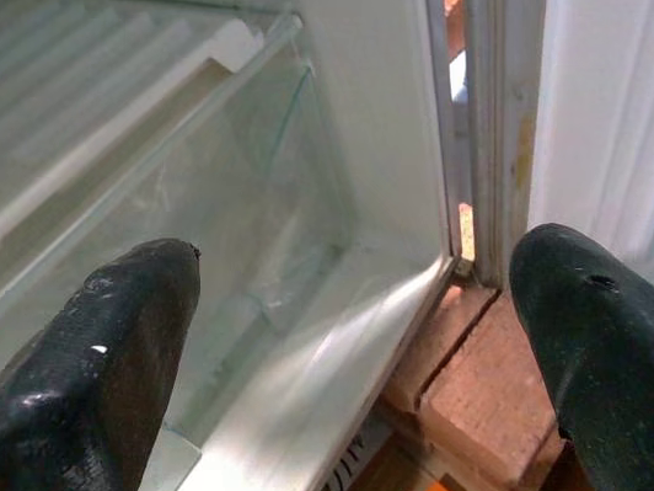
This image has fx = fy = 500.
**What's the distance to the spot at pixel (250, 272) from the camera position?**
39.1 cm

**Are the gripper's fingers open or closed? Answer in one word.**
Open

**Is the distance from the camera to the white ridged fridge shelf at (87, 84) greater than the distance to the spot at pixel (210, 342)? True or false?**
False

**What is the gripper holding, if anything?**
Nothing

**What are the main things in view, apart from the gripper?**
Fridge, ridged shelf, clear panel, bricks

